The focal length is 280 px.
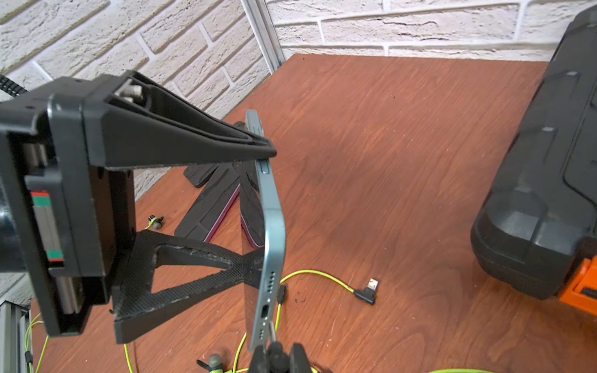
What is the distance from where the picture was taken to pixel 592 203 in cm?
17.1

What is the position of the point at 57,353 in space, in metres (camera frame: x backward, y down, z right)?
(-0.332, 0.207, -0.320)

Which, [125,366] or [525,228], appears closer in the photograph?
[525,228]

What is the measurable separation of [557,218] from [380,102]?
299mm

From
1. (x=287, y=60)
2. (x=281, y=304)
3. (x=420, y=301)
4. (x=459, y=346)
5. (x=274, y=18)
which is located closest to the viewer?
(x=459, y=346)

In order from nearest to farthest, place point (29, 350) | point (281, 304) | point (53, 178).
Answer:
point (53, 178)
point (281, 304)
point (29, 350)

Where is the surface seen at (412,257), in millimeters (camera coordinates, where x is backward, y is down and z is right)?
(-260, 62, 105)

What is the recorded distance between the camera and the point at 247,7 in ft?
2.08

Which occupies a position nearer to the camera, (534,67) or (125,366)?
(125,366)

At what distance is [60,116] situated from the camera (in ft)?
0.29

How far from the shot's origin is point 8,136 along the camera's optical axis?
0.09 meters

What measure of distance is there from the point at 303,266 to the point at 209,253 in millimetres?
134

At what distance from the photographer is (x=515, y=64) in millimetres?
385

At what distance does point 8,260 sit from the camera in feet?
0.34

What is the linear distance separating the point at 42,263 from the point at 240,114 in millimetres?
504

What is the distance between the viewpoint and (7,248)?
0.10 metres

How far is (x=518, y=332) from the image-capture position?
0.20 metres

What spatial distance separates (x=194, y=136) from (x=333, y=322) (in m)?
0.20

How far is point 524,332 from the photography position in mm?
200

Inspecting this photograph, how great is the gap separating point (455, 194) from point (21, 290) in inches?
27.53

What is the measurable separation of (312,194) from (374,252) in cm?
11.2

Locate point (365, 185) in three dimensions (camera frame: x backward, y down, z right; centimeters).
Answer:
(-33.5, -0.1, 7.8)

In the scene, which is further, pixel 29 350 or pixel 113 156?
pixel 29 350
